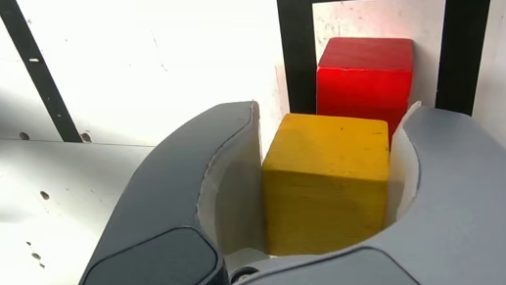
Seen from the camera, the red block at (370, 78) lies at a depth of 16.0 centimeters.
